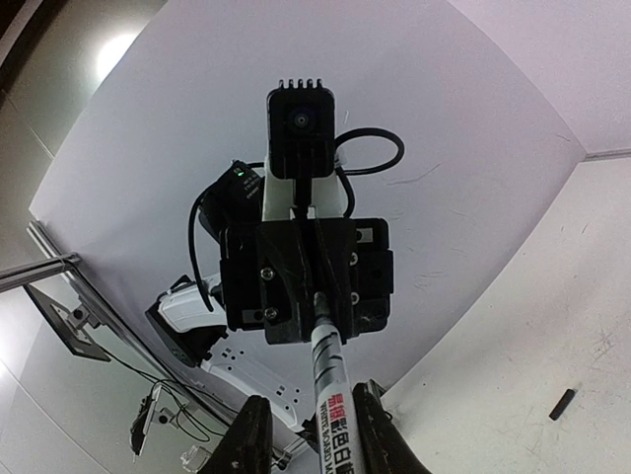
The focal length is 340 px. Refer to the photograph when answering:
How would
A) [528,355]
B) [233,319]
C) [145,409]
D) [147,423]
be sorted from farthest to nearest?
[145,409] → [147,423] → [528,355] → [233,319]

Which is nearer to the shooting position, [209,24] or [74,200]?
[209,24]

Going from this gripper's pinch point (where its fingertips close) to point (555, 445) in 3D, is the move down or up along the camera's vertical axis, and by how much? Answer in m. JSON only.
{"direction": "down", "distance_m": 0.184}

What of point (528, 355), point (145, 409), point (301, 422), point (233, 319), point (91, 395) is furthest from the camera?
point (91, 395)

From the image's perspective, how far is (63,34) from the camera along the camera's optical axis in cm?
94.6

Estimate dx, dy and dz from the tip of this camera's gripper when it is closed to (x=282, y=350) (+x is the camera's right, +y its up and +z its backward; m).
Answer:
(-0.059, -0.188, -0.609)

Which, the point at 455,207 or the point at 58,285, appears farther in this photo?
the point at 58,285

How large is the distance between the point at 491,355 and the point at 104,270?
0.822 m

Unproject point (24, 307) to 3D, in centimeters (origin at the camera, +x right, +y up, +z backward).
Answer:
(-123.5, -29.9, -109.4)

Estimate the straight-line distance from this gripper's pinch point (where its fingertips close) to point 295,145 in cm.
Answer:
13.3

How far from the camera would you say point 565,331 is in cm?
37.6

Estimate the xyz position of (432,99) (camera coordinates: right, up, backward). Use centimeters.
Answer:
(25.8, 29.0, -63.8)

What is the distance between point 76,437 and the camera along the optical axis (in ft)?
3.841

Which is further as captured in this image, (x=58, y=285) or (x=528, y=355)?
(x=58, y=285)

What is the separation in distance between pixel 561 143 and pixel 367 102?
0.490 metres

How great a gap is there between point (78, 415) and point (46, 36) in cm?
165.8

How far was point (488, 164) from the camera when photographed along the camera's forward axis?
2.134 ft

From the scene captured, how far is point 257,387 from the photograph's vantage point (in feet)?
1.660

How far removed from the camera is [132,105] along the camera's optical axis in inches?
25.48

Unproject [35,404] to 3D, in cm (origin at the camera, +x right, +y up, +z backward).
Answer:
(-134.9, -81.9, -116.1)

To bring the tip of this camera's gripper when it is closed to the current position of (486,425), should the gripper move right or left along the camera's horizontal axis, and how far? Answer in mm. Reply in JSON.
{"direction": "right", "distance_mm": 248}

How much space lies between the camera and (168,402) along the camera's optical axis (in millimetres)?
761

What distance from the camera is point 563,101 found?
0.574m

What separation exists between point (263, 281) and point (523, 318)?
502mm

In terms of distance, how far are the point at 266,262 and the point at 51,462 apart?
6.960ft

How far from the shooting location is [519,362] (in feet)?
1.377

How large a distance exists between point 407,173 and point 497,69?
340mm
